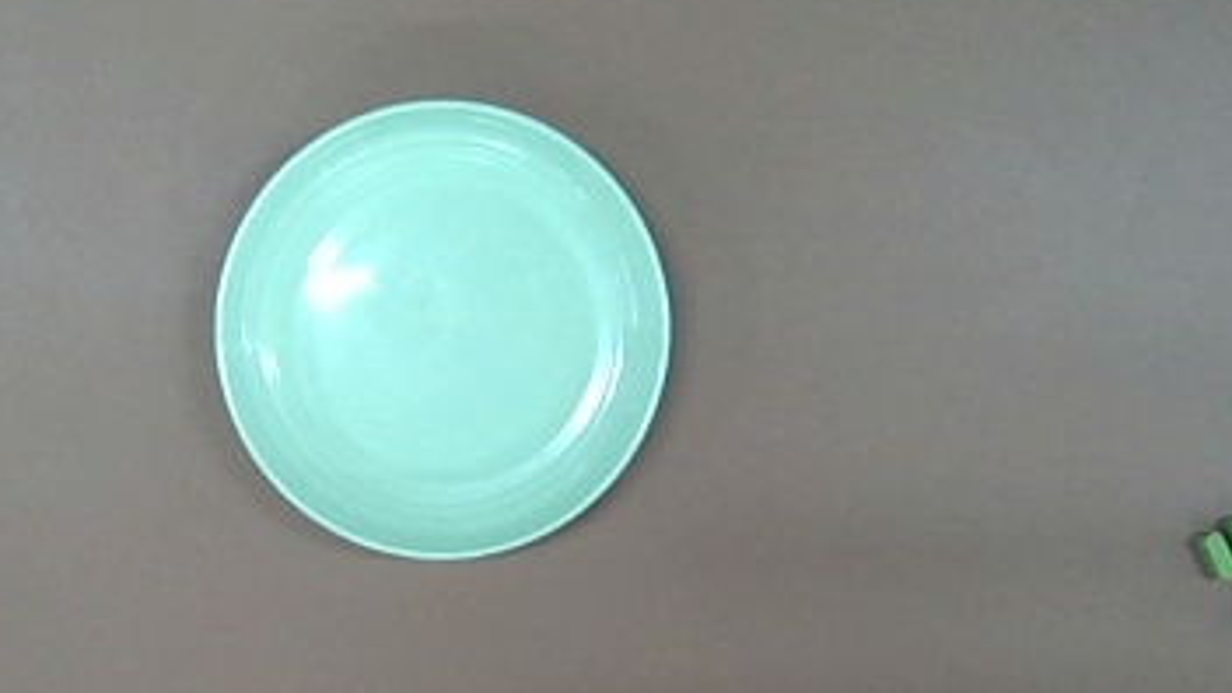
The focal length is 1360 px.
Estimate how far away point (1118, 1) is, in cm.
59.5
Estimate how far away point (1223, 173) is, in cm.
60.4
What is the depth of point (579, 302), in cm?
61.6
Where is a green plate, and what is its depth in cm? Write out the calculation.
Pixel: (439, 292)
Opposite edges: (444, 103), (444, 558)
Apparent size = 558 − 103 = 455 px
True size ≈ 20.0 cm
Distance = focal length × true size ÷ apparent size = 1360 × 20.0 ÷ 455 = 59.8 cm
